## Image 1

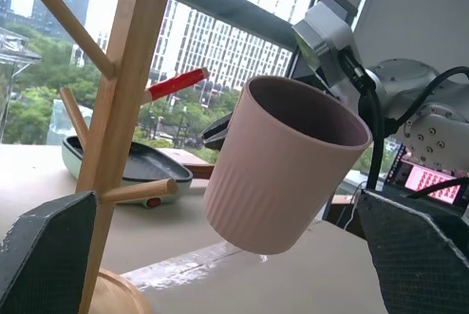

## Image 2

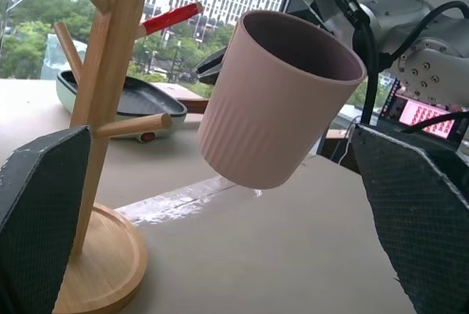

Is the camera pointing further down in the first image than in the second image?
no
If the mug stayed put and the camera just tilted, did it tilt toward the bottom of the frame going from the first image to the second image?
yes
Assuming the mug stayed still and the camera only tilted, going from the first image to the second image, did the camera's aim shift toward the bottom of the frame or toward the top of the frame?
toward the bottom of the frame
